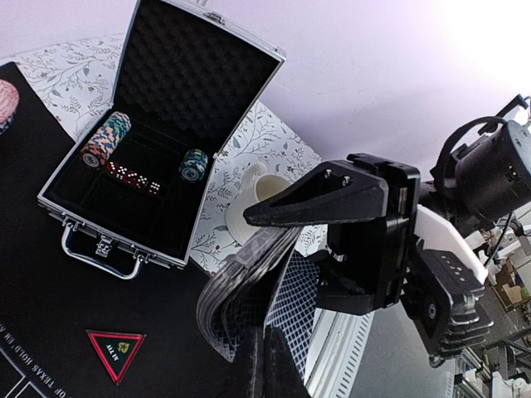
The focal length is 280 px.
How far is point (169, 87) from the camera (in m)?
0.39
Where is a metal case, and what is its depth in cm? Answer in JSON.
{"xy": [148, 33], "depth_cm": 31.5}
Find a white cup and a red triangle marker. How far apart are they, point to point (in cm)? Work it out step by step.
White cup: at (260, 186), depth ≈ 43.1 cm
Red triangle marker: at (117, 348), depth ≈ 24.9 cm
Gap in the image plane ≈ 23.9 cm
Depth gap = 43.1 − 24.9 = 18.2 cm
Distance = √(gap in the image plane² + depth gap²) = √(23.9² + 18.2²) = 30.0 cm
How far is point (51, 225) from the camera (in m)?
0.28
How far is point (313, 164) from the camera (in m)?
0.69
